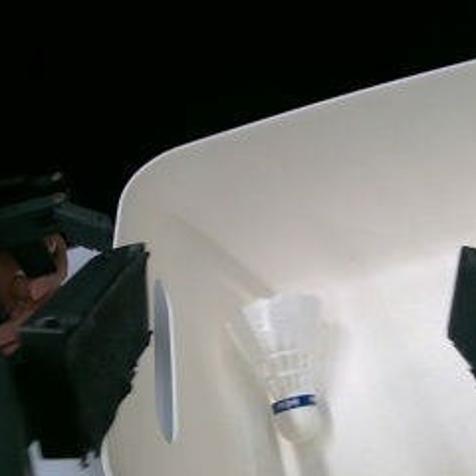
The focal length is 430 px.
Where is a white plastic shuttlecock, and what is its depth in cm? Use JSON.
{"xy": [276, 324], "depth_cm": 27.8}
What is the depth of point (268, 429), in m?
0.256
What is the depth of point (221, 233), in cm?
27.5
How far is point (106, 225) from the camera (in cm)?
21.4
